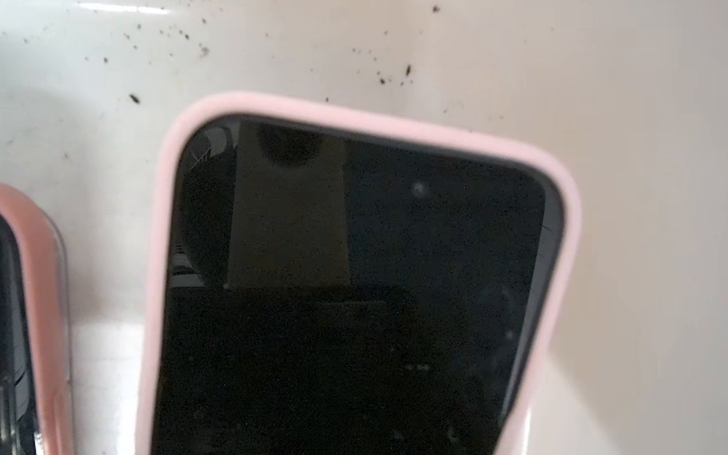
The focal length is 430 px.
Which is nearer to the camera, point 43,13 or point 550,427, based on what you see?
point 43,13

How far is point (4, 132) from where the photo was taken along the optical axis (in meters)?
0.100

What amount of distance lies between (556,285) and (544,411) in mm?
85

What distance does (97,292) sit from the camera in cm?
11.2

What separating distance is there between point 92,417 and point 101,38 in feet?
0.323

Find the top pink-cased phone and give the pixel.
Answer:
(346, 330)

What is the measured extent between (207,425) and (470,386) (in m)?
0.050

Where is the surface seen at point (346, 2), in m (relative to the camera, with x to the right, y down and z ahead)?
(-0.005, -0.054, 0.115)

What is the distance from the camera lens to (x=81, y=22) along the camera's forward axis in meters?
0.100

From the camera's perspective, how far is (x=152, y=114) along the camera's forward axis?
4.22 inches

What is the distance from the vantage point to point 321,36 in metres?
0.114

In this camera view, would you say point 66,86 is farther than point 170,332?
Yes

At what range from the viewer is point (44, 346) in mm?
96

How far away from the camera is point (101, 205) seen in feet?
0.354

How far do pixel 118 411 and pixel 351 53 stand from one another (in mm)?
117

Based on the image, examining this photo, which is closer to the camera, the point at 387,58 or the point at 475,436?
the point at 475,436

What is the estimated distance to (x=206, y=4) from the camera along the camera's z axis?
107 mm

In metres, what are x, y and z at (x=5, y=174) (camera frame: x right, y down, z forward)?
(-0.092, -0.013, 0.101)
